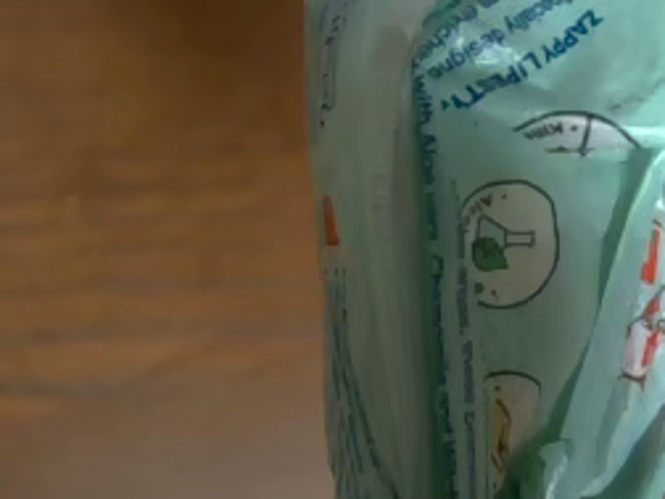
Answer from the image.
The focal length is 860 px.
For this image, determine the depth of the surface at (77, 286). The surface at (77, 286) sits about 0.300 m away.
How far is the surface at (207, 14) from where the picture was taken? Estimated at 0.309 m.
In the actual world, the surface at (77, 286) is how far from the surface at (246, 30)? ~0.106 m
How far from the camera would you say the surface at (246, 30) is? 0.310 m, roughly.
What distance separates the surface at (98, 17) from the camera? It's roughly 0.307 m from the lens.
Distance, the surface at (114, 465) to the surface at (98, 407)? Roughly 0.020 m in a straight line.
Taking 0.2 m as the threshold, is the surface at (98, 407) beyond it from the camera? Yes.
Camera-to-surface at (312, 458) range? About 0.301 m.
